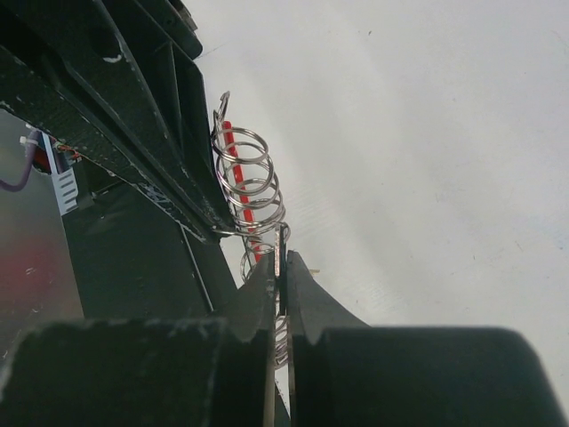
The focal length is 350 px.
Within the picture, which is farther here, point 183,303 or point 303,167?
point 303,167

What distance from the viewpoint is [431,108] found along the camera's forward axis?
38.7 cm

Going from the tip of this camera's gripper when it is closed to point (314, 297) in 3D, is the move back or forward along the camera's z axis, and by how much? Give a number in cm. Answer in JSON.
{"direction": "back", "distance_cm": 5.6}

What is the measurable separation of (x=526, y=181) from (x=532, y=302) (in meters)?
0.12

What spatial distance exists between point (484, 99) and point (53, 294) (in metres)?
0.53

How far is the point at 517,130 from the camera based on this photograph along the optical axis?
36.6 centimetres

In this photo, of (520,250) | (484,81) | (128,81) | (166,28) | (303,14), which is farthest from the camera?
(303,14)

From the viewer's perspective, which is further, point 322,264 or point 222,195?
point 322,264

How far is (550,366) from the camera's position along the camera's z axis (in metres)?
0.30

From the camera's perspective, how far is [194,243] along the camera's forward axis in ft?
1.25

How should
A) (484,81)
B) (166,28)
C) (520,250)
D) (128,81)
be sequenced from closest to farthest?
(128,81) → (166,28) → (520,250) → (484,81)

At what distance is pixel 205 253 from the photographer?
0.38 m

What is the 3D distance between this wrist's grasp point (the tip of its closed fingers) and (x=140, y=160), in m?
0.07

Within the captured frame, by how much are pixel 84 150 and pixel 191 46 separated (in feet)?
0.23

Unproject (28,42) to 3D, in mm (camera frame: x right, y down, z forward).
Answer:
(-71, -48, 94)

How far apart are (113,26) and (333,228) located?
290mm

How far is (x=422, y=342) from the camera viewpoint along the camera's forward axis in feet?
0.11

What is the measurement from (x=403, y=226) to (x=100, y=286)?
33.0 cm

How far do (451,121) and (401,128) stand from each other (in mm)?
54

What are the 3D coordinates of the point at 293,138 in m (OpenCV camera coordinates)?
(0.009, -0.092, 0.400)

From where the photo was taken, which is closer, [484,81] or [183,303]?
[183,303]

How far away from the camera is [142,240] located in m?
0.39

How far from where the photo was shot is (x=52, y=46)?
0.315ft

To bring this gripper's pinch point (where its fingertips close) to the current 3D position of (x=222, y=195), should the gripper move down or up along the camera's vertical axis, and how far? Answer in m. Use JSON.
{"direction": "up", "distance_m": 0.027}

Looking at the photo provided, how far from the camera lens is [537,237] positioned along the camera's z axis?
0.33m

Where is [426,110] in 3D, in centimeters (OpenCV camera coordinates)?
(15.8, -12.0, 38.7)

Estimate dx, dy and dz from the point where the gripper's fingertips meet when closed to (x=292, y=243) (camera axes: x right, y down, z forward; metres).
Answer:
(0.008, 0.009, 0.216)
